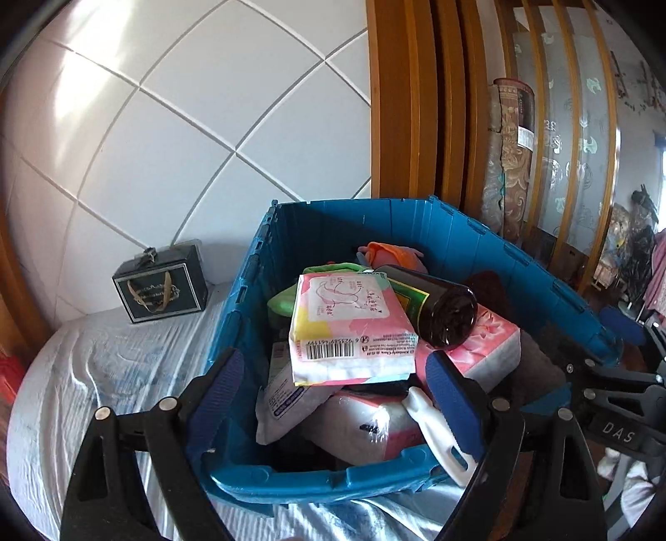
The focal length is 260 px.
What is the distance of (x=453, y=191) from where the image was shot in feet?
2.720

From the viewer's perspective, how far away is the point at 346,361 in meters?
0.132

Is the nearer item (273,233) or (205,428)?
(205,428)

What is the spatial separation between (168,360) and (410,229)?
28.00 inches

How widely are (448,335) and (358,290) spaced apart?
7.0 cm

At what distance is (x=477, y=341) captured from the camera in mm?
167

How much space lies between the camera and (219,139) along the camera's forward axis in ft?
2.057

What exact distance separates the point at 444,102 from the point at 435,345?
2.898ft

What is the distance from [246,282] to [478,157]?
0.970 meters

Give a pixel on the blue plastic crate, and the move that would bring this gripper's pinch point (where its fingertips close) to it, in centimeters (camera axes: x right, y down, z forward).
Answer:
[478, 249], offset (26.7, -9.2, 27.8)

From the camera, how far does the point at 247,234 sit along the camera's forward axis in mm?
805

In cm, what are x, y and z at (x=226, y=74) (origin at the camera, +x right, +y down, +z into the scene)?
(-31.2, -61.2, 52.4)

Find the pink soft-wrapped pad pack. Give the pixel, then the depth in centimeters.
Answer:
(347, 329), 13.6 centimeters

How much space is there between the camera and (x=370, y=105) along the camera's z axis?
2.370ft

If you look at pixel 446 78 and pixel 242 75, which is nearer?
pixel 242 75

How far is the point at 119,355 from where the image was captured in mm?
526

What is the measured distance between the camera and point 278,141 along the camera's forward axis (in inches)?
27.27

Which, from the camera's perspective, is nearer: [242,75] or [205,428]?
[205,428]

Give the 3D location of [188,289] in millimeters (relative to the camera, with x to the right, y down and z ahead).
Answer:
(-415, 22, 658)
